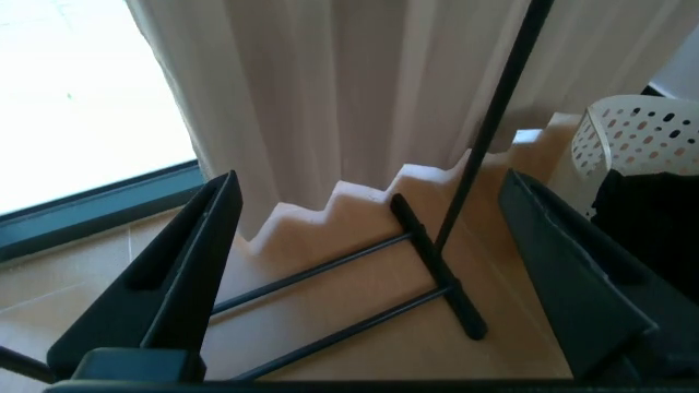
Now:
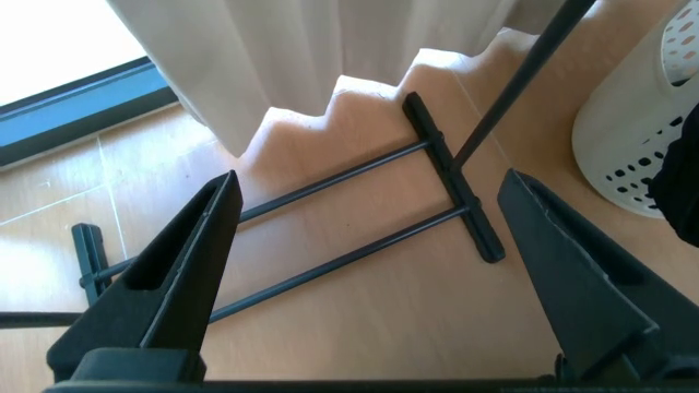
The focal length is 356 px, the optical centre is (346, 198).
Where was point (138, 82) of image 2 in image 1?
[168, 184]
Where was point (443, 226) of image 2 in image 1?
[429, 305]
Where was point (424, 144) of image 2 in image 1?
[409, 235]
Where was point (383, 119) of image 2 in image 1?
[374, 217]
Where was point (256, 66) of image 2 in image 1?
[272, 168]
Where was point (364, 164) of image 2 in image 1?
[358, 251]
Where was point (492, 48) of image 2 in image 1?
[461, 165]
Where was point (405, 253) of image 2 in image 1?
[397, 330]
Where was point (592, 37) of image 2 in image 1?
[537, 155]
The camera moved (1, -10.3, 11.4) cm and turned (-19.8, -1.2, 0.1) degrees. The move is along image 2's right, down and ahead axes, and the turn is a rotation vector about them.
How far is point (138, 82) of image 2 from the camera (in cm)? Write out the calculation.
In image 1: (168, 184)
Lens distortion: small
Corrected for the turn = (168, 184) rotated by (19.8, 1.2, -0.1) degrees = (164, 55)
Parallax in y = 55 - 82 = -27 px
Pixels from centre = 55 - 198 = -143 px
Depth = (focal length * move down - pixels from centre * move ahead) / parallax = (356 * (-10.3) - (-143) * 11.4) / (-27) = (-3666.8 - (-1630.2)) / (-27) = -2036.6 / (-27) = 75.4 cm
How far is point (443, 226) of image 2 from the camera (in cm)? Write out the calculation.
In image 1: (429, 305)
Lens distortion: small
Corrected for the turn = (429, 305) rotated by (19.8, 1.2, -0.1) degrees = (433, 179)
Parallax in y = 179 - 226 = -47 px
Pixels from centre = 179 - 198 = -19 px
Depth = (focal length * move down - pixels from centre * move ahead) / parallax = (356 * (-10.3) - (-19) * 11.4) / (-47) = (-3666.8 - (-216.6)) / (-47) = -3450.2 / (-47) = 73.4 cm
